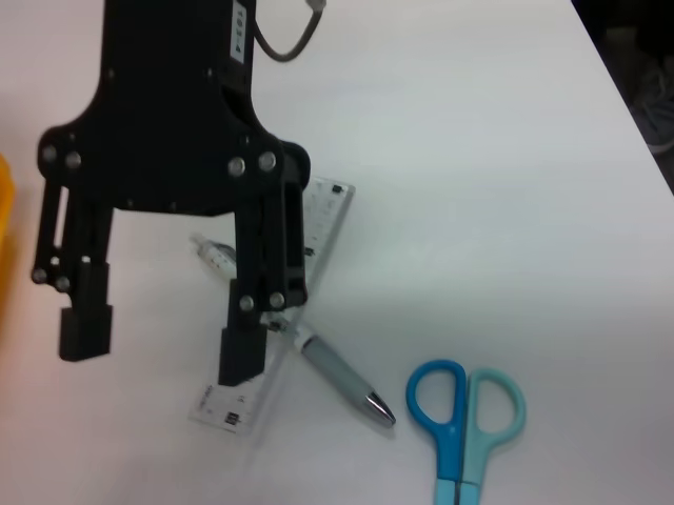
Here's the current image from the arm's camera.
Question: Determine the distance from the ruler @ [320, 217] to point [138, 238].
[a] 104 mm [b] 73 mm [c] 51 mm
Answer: [a] 104 mm

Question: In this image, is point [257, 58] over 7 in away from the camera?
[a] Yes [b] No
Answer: [a] Yes

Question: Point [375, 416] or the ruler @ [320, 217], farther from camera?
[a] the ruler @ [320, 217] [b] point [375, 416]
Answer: [a] the ruler @ [320, 217]

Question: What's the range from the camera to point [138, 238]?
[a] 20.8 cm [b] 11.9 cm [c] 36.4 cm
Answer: [c] 36.4 cm

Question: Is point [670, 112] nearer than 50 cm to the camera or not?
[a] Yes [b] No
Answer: [b] No

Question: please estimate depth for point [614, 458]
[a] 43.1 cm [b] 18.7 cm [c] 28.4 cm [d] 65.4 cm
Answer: [c] 28.4 cm

